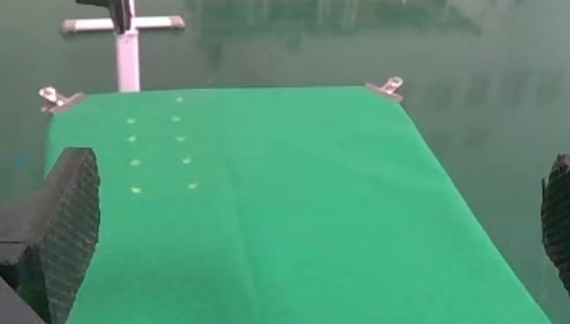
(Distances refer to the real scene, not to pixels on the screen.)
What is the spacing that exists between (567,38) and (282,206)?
2.38m

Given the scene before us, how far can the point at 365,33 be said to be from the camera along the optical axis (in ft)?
9.64

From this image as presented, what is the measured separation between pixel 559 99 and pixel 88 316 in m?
2.15

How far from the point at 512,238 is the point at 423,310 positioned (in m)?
1.25

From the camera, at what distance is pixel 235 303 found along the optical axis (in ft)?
2.63

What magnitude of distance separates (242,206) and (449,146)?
1.48m

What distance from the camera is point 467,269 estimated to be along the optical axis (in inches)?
32.95

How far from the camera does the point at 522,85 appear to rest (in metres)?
2.61

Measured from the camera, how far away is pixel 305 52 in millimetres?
2813

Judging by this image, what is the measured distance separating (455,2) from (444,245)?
2550mm

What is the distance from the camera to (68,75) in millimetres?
2310

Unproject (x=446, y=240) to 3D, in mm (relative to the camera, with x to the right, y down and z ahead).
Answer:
(198, 96, 879)

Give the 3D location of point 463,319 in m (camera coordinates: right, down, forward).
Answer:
(0.194, 0.171, 0.777)

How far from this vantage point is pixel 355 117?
1.11 metres

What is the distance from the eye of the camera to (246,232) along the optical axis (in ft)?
2.94

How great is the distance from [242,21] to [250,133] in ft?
6.73

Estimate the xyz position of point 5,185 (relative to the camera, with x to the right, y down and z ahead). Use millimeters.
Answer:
(-726, 60, 1830)

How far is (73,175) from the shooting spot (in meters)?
0.14
